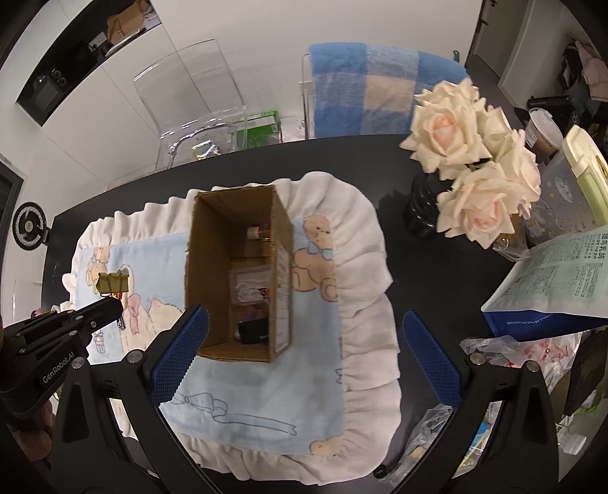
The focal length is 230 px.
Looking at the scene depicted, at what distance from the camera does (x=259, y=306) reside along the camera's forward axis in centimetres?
34.6

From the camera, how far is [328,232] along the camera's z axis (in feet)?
1.239

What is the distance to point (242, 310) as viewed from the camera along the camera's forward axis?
34.8 centimetres

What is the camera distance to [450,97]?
0.185 m

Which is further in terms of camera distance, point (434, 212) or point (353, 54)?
point (353, 54)

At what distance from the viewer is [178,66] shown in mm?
774

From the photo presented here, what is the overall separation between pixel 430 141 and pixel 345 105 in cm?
43.6

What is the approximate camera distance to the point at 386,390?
285 mm

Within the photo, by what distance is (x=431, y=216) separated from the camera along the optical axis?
300mm

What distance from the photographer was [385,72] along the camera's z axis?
438 mm

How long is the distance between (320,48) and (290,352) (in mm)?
638

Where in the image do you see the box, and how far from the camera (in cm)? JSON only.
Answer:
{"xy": [236, 236], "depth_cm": 38.7}

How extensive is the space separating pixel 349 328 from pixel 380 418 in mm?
163

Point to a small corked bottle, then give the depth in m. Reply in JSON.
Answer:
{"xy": [258, 232], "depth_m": 0.365}

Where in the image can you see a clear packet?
(249, 285)

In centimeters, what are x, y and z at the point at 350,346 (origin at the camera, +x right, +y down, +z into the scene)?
(6.7, 15.8, 31.9)

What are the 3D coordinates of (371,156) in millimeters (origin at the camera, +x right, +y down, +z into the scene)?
(132, -167, 432)

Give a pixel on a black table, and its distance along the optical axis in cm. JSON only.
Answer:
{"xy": [396, 211], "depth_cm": 39.0}

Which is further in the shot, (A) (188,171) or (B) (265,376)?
(A) (188,171)

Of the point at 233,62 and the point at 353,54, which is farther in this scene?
the point at 233,62

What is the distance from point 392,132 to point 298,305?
54.9 cm
